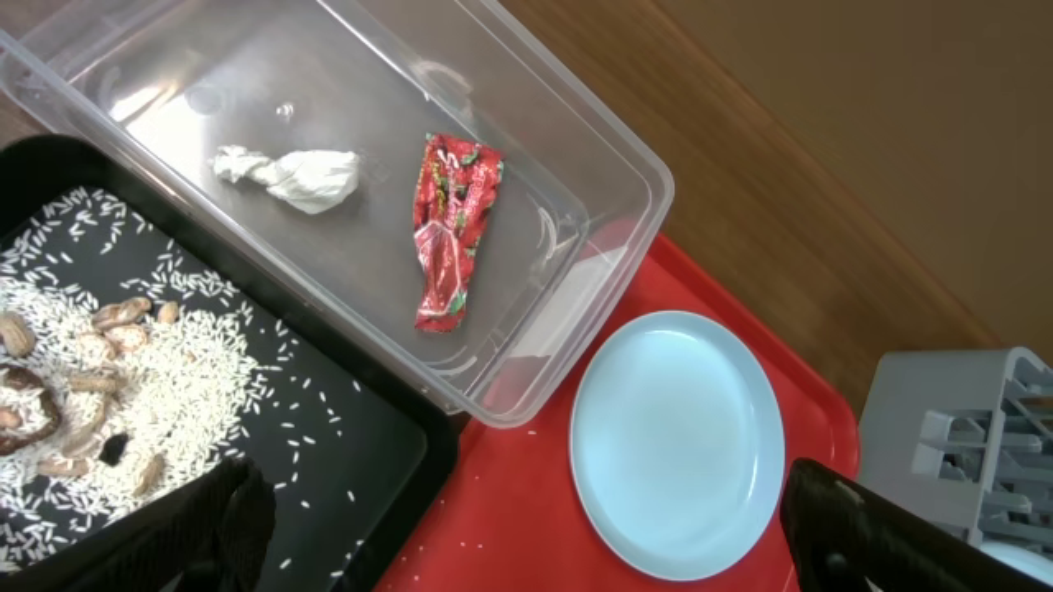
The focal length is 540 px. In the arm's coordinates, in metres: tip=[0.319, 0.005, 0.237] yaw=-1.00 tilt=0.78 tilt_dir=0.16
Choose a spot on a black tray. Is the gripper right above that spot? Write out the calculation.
Black tray: at (389, 459)
Where the gripper would land: (370, 444)
Gap right in the image: about 0.011 m
Gap up in the image: about -0.008 m
Image right, in the arm's axes = (cos(yaw), sin(yaw)) = (cos(-1.00), sin(-1.00)) = (0.540, -0.841)
Image up, in the arm's axes = (-sin(yaw), cos(yaw)) = (0.841, 0.540)
Move = gap right * image right + gap up * image up = 0.011 * (0.540, -0.841) + (-0.008) * (0.841, 0.540) = (-0.001, -0.014) m
New position = tip + move = (0.319, 0.005) + (-0.001, -0.014) = (0.318, -0.009) m
Distance to move = sqrt((-0.001)^2 + (-0.014)^2) = 0.014 m
Lined up (within 0.02 m)? 0.014 < 0.02, so yes
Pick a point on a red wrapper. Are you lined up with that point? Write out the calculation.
Red wrapper: at (463, 166)
Where the gripper would land: (370, 444)
Gap right in the image: about 0.045 m
Gap up in the image: about 0.183 m
Image right, in the arm's axes = (cos(yaw), sin(yaw)) = (cos(-1.00), sin(-1.00)) = (0.540, -0.841)
Image up, in the arm's axes = (-sin(yaw), cos(yaw)) = (0.841, 0.540)
Move = gap right * image right + gap up * image up = 0.045 * (0.540, -0.841) + 0.183 * (0.841, 0.540) = (0.178, 0.061) m
New position = tip + move = (0.319, 0.005) + (0.178, 0.061) = (0.497, 0.066) m
Distance to move = sqrt(0.178^2 + 0.061^2) = 0.188 m
Lined up (within 0.02 m)? 0.188 >= 0.02, so no
